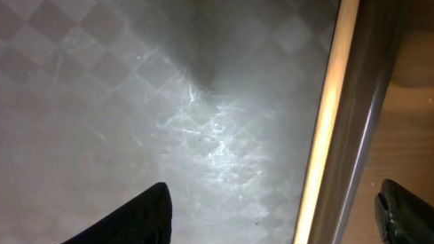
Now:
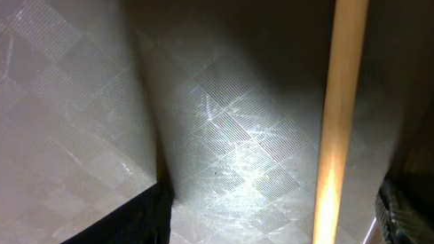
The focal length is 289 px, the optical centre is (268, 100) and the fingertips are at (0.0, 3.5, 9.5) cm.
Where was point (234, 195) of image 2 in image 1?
[214, 155]
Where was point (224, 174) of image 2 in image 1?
[206, 139]
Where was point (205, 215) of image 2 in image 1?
[195, 173]
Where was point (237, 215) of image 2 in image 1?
[217, 171]
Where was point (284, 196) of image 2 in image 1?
[249, 154]
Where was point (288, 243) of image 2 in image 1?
[258, 192]
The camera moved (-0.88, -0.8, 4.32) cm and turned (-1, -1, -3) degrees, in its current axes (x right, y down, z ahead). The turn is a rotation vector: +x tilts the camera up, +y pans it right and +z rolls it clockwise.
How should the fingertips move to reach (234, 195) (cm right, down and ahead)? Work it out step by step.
In image 1: (214, 155)
Lens distortion: small
Corrected for the turn = (214, 155) rotated by (1, 1, 3) degrees = (217, 147)
Parallax in y = 147 − 195 = -48 px
Pixels from centre = 147 − 100 = 47 px
Depth = (focal length × move down − pixels from centre × move ahead) ÷ parallax = (289 × (-0.8) − 47 × 4.32) ÷ (-48) = (-231.2 − 203.04) ÷ (-48) = -434.24 ÷ (-48) = 9.0 cm
Right of the camera = (x − centre x) × depth ÷ focal length = (234 − 268) × 9.0 ÷ 289 = -1.1 cm
Down from the camera = (y − centre y) × depth ÷ focal length = (195 − 100) × 9.0 ÷ 289 = 3.0 cm
Offset = (right, down, depth) − fingertips = (-1.1, 3.0, 9.0) − (0.0, 3.5, 9.5) = (-1.1, -0.5, -0.5) cm
Between the fingers? yes
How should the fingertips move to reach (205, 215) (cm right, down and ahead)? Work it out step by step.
In image 1: (195, 173)
Lens distortion: small
Corrected for the turn = (195, 173) rotated by (1, 1, 3) degrees = (197, 164)
Parallax in y = 164 − 215 = -51 px
Pixels from centre = 164 − 100 = 64 px
Depth = (focal length × move down − pixels from centre × move ahead) ÷ parallax = (289 × (-0.8) − 64 × 4.32) ÷ (-51) = (-231.2 − 276.48) ÷ (-51) = -507.68 ÷ (-51) = 10.0 cm
Right of the camera = (x − centre x) × depth ÷ focal length = (205 − 268) × 10.0 ÷ 289 = -2.2 cm
Down from the camera = (y − centre y) × depth ÷ focal length = (215 − 100) × 10.0 ÷ 289 = 4.0 cm
Offset = (right, down, depth) − fingertips = (-2.2, 4.0, 10.0) − (0.0, 3.5, 9.5) = (-2.2, 0.5, 0.5) cm
Between the fingers? maybe
